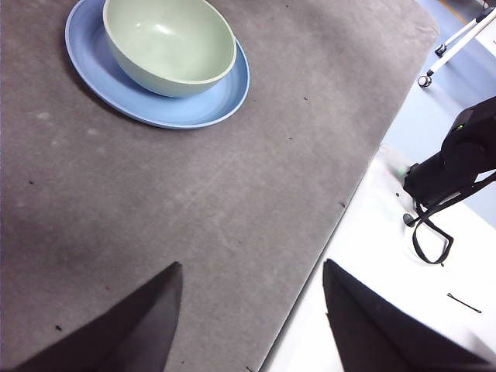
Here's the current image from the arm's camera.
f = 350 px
How much should the claw move across and up or down to aim at the blue plate at 205,108? Answer in cm. Roughly is fine. Number only. Count right and up as positive.
=> (-6, +1)
How much should the claw move across and up or down to aim at the bowl at 174,46? Answer in cm. Roughly is fine. Number only. Use signs: + is right and up.
=> (-10, +8)
What's the depth to the blue plate at 205,108? Answer in cm. Roughly is fine. Number only.
=> 40
What advance is still needed to bring the fingertips level with the bowl at 174,46? Answer in cm. Roughly is fine. Number only.
=> 36
